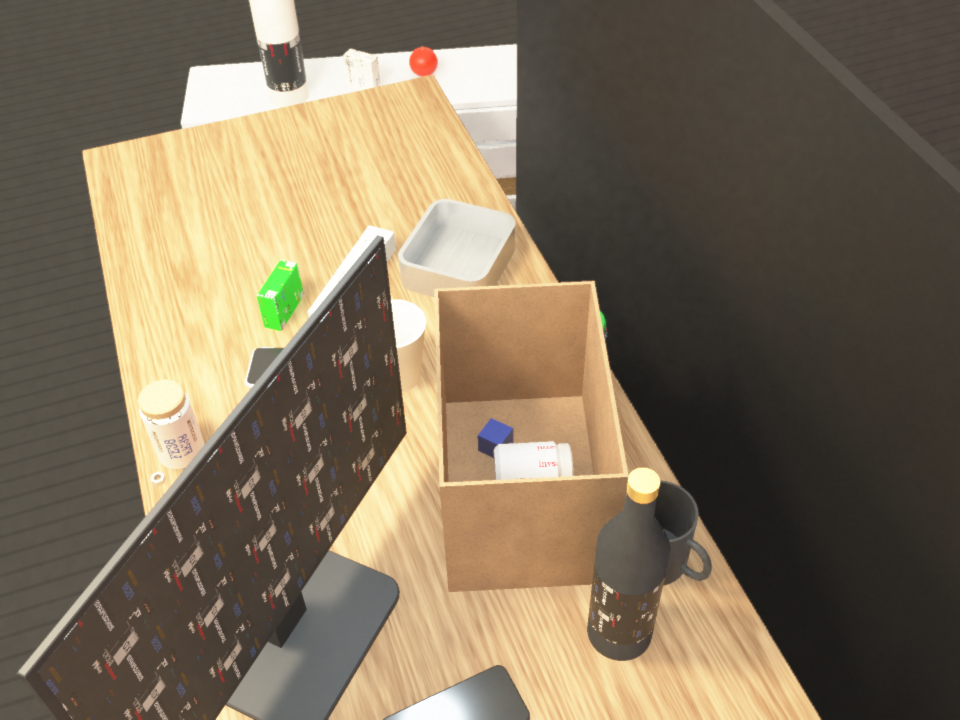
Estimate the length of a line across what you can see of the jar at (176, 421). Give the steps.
Actual span ≈ 6.1 cm
Edges: (148, 432), (194, 415)
Span in pixels = √((194 - 148)² + (432 - 415)²) = 49 px
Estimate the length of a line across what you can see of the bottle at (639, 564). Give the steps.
Actual span ≈ 7.2 cm
Edges: (595, 559), (666, 568)
Span in pixels = √((666 - 595)² + (568 - 559)²) = 72 px
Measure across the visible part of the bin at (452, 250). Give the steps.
Actual span ≈ 15.9 cm
Edges: (407, 239), (507, 263)
Span in pixels = √((507 - 407)² + (263 - 239)²) = 103 px
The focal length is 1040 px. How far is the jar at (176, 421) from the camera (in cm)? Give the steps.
Depth = focal length · actual span / span in pixels = 1040 · 6.1 / 49 = 129.5 cm
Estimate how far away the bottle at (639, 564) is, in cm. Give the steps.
Depth = focal length · actual span / span in pixels = 1040 · 7.2 / 72 = 104.0 cm
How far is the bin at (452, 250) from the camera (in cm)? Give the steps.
Depth = focal length · actual span / span in pixels = 1040 · 15.9 / 103 = 160.5 cm
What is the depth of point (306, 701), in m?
1.163
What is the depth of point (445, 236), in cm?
169.5
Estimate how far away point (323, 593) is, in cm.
125.4
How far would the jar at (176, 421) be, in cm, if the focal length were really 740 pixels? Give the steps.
Depth = focal length · actual span / span in pixels = 740 · 6.1 / 49 = 92.1 cm
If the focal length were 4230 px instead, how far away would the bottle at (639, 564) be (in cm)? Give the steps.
Depth = focal length · actual span / span in pixels = 4230 · 7.2 / 72 = 423.0 cm
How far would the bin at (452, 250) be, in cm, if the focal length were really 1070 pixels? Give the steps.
Depth = focal length · actual span / span in pixels = 1070 · 15.9 / 103 = 165.2 cm
